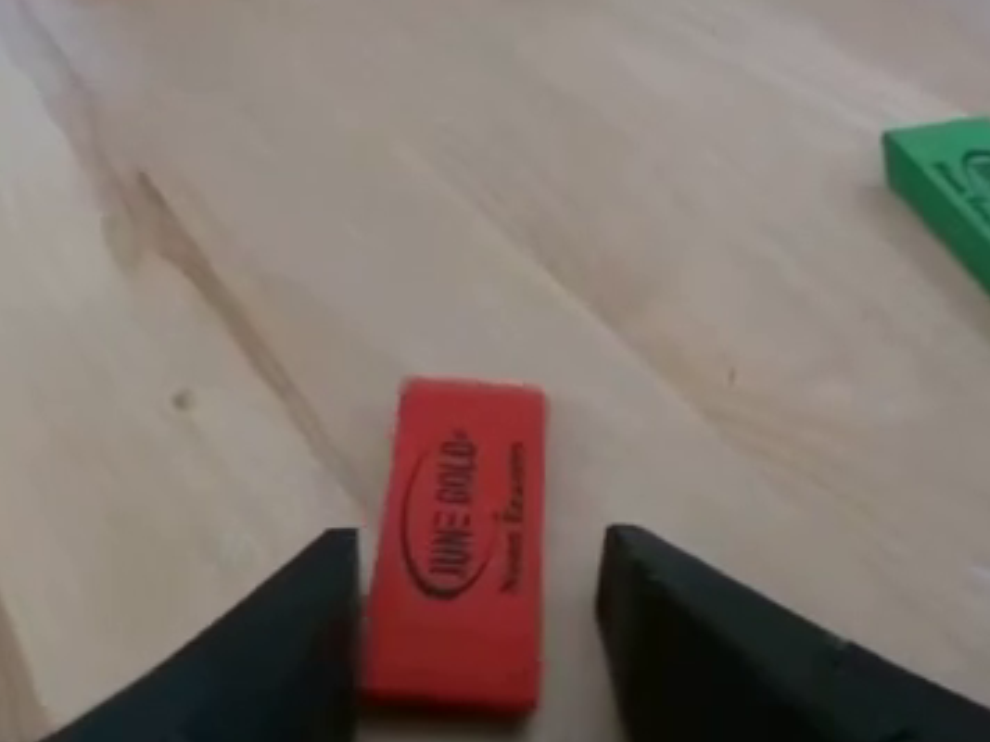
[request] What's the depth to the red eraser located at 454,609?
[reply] 0.099m
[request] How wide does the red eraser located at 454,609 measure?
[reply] 0.018m
